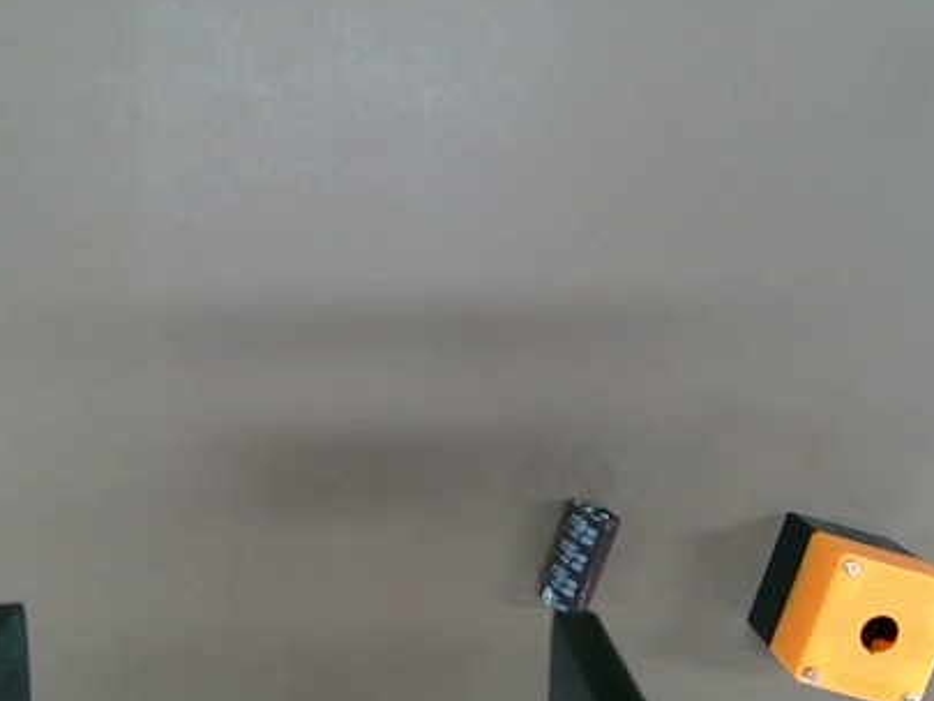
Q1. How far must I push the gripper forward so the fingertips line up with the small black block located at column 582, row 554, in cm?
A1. Around 33.8 cm

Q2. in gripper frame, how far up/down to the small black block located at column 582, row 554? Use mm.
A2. Down: 123 mm

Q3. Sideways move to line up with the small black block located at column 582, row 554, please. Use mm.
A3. Right: 145 mm

